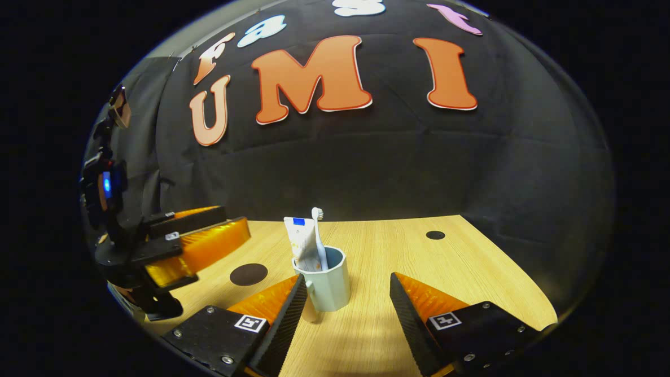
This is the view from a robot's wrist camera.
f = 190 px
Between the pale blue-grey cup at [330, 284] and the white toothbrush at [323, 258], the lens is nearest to the pale blue-grey cup.
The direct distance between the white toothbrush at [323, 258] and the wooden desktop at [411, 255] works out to 21.0 cm.
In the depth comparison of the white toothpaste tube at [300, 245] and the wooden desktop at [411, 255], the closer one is the white toothpaste tube.
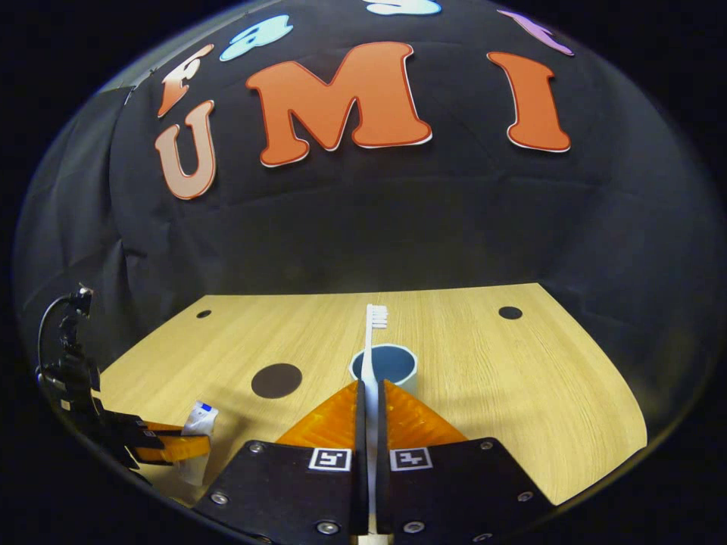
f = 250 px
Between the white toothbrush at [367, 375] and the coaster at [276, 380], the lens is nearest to the white toothbrush.
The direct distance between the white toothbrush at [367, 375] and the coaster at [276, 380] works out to 28.8 cm.
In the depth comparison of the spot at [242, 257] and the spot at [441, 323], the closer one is the spot at [441, 323].
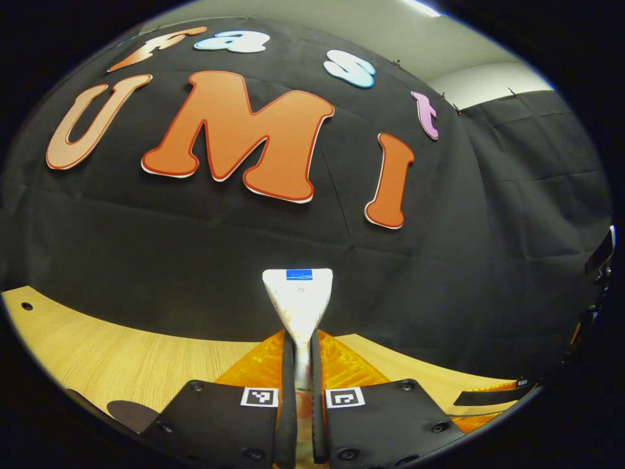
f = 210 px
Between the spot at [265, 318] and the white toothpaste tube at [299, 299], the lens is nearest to the white toothpaste tube at [299, 299].
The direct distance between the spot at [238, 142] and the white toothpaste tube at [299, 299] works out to 38.2 cm.
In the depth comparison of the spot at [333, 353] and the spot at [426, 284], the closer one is the spot at [333, 353].
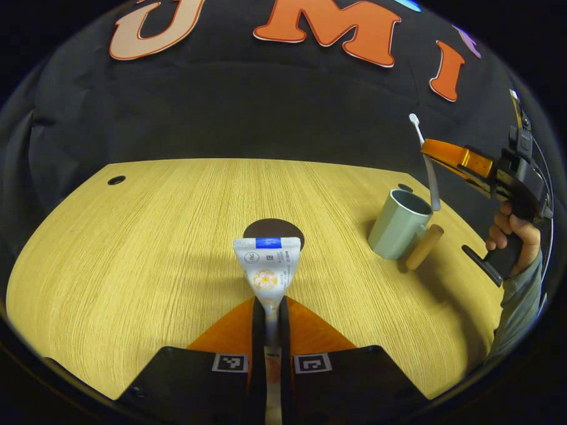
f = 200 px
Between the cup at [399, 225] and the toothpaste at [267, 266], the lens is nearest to the toothpaste.
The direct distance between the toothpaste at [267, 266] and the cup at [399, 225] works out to 22.2 cm.
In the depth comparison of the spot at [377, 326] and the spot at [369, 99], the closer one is the spot at [377, 326].
